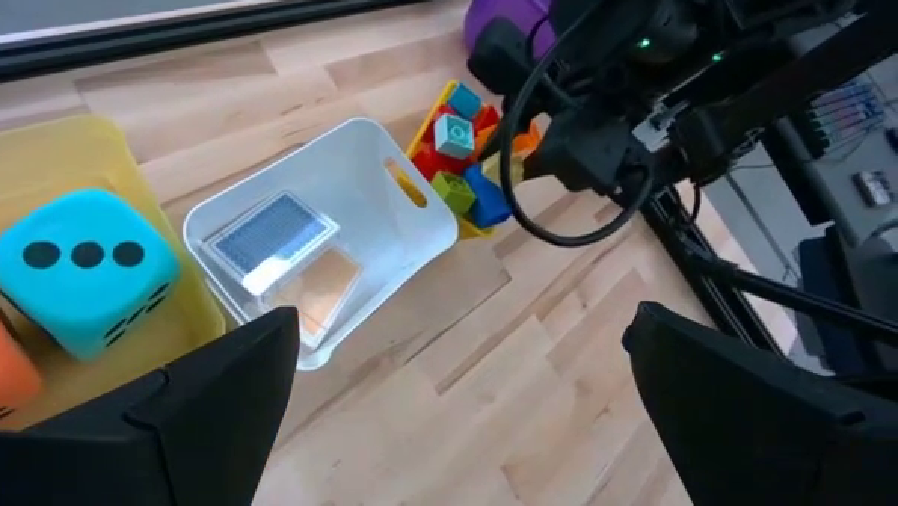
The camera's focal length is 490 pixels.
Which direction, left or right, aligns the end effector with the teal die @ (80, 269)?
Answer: left
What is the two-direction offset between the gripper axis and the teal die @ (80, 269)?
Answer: left 8.2 inches and down 2.3 inches
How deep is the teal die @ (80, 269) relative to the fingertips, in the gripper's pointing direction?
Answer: 6.4 inches
